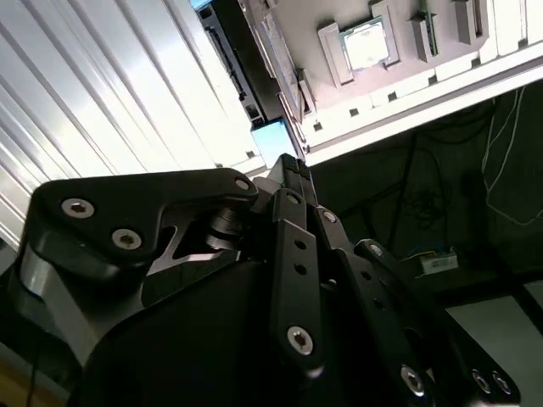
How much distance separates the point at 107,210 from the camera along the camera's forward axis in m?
0.07

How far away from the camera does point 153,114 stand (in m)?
0.35

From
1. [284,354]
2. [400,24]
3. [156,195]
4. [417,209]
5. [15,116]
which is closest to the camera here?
[284,354]

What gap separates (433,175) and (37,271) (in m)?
1.40

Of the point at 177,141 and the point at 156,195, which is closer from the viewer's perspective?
the point at 156,195

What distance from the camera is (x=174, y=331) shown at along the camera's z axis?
62 millimetres

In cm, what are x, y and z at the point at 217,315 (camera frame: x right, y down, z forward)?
(-1.1, 2.4, 7.1)

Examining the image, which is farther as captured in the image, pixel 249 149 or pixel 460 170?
pixel 460 170

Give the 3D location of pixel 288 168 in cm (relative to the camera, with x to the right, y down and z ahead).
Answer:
(0.8, -1.5, 15.0)

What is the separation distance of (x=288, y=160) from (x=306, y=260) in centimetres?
7.5

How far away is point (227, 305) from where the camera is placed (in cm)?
7.4

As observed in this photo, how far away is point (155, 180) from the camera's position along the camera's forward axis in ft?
0.30

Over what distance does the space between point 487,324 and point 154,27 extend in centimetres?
186.7

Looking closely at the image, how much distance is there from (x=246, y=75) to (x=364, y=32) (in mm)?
160

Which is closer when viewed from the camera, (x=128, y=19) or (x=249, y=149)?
(x=128, y=19)

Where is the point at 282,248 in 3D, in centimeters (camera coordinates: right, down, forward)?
(0.3, 1.2, 8.8)

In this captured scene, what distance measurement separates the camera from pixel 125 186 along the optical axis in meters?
0.09

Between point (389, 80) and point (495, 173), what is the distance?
4.026 ft

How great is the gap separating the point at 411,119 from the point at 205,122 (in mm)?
215

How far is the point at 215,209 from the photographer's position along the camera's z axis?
106 millimetres

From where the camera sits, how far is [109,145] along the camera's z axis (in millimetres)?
376

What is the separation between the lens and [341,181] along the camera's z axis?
51.64 inches

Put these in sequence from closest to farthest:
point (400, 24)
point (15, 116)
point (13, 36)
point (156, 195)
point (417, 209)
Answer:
point (156, 195), point (400, 24), point (13, 36), point (15, 116), point (417, 209)
